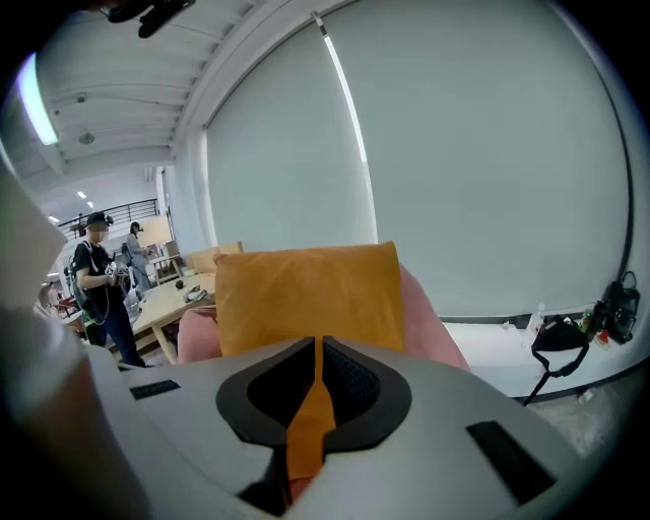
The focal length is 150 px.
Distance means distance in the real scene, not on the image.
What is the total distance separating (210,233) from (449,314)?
2235 mm

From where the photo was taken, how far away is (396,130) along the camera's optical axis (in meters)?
0.519

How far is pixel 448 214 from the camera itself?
0.528 m

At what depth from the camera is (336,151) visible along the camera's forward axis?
27.61 inches

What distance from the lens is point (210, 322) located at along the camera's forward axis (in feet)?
1.055

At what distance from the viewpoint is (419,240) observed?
0.621 metres

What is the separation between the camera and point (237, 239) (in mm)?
1337

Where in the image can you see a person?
(103, 284)

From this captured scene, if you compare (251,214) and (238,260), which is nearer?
(238,260)

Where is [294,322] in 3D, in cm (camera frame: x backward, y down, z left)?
(-22.4, 9.6, 4.9)

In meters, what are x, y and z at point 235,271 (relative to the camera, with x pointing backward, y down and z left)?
(-0.256, 0.021, 0.166)

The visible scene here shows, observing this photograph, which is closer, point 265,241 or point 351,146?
point 351,146

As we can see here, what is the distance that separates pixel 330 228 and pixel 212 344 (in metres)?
0.747

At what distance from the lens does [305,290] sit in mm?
246

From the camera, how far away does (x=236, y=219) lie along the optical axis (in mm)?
1267

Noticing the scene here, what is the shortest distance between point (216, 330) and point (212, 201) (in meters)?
1.692

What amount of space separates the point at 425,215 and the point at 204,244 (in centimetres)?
200.9

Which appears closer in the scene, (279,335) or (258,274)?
(279,335)
